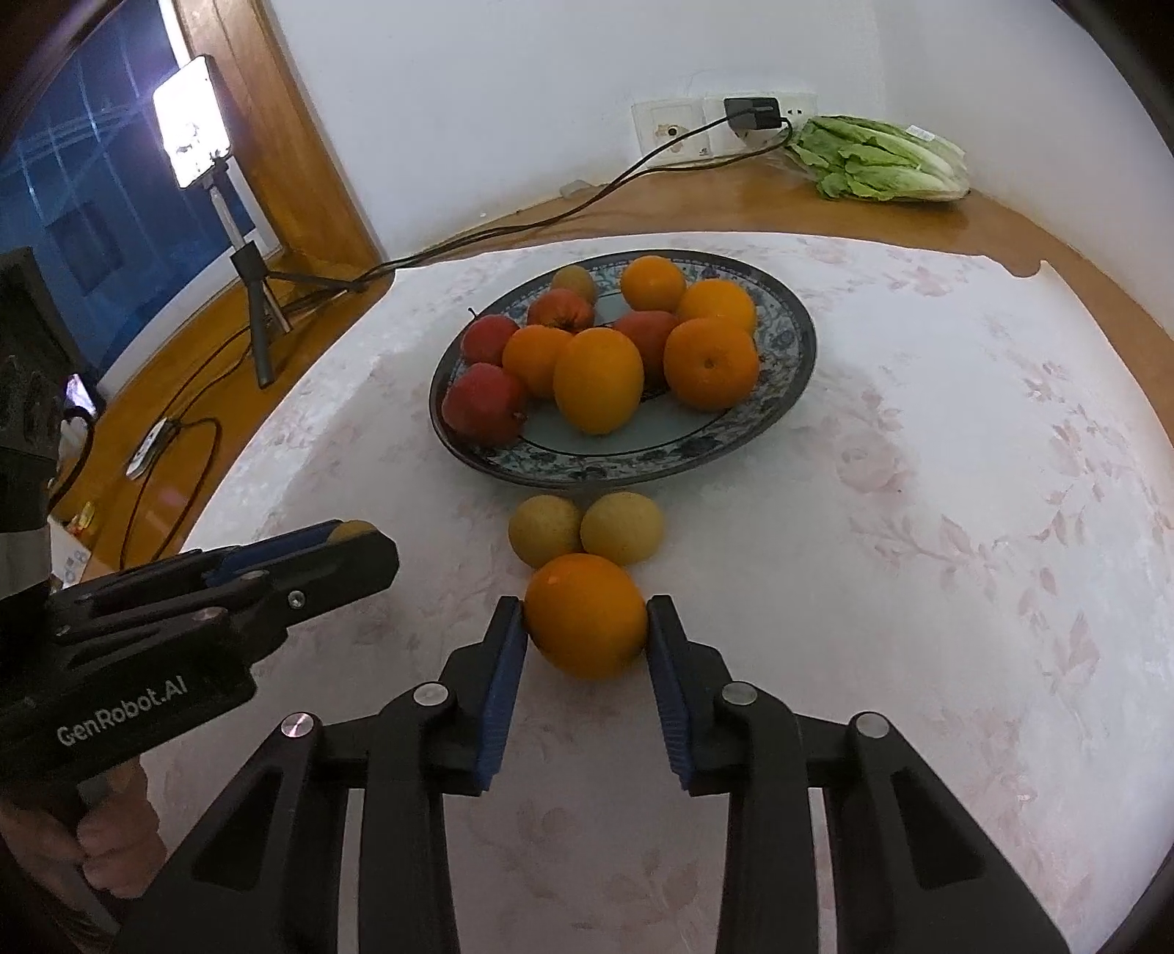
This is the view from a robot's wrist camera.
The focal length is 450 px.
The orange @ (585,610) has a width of 3 cm.
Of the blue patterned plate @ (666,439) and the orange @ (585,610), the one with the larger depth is the blue patterned plate.
